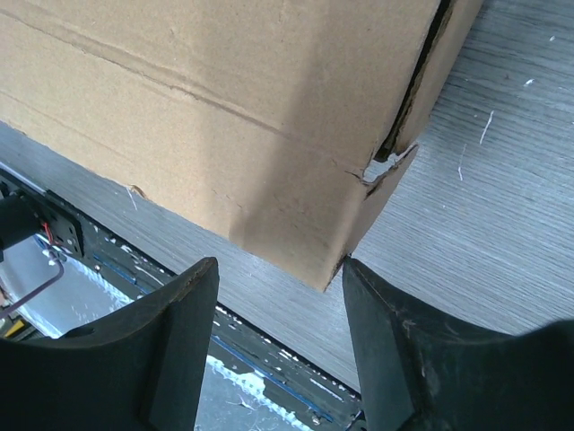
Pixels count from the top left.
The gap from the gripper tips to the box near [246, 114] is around 62mm.
